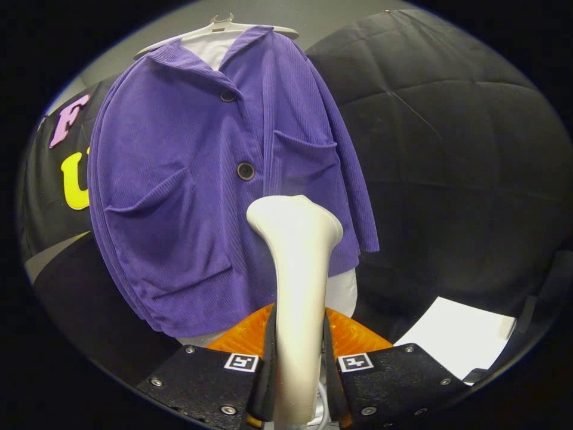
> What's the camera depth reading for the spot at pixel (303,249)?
About 13.4 cm.
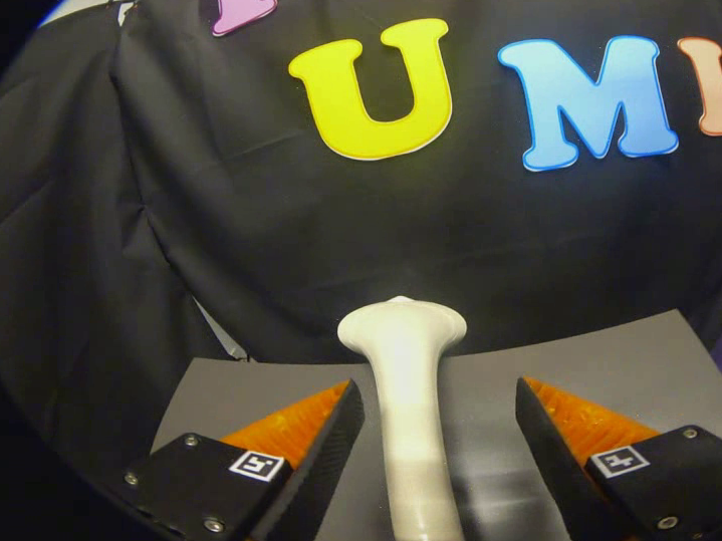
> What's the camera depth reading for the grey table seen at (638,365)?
About 18.8 cm.
